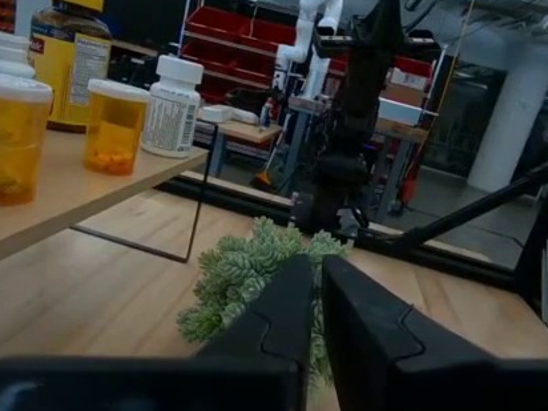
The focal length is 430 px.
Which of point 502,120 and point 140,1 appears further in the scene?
point 502,120

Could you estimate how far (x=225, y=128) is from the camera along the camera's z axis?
221.7cm

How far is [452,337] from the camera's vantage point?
66 millimetres

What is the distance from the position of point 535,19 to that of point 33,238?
6.44m

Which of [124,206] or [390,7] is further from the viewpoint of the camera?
[124,206]

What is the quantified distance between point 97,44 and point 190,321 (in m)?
0.28

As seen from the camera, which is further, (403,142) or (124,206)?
(403,142)

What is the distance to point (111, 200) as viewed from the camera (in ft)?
0.99

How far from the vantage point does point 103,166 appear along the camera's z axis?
33.5cm

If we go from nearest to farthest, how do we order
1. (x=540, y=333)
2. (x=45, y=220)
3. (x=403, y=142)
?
(x=45, y=220) < (x=540, y=333) < (x=403, y=142)

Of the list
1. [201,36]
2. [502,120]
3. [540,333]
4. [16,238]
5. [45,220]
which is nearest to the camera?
[16,238]

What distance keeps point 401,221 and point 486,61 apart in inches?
102.83

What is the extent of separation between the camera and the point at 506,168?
5.44 metres

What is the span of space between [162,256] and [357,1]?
5298 mm

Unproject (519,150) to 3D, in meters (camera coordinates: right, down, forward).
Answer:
(3.120, -0.692, 5.387)

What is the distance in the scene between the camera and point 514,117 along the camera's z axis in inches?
211.31

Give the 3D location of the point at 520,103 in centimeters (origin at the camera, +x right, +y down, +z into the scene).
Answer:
(311.4, -129.2, 534.0)

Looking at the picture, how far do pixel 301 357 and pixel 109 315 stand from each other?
39.3cm

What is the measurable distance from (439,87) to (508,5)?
1.43m

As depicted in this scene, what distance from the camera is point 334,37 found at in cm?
58.9

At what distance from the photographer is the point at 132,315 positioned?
41.9 cm

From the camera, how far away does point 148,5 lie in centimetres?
472.1

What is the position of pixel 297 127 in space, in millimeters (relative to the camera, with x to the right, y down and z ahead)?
(137, -460, 2533)
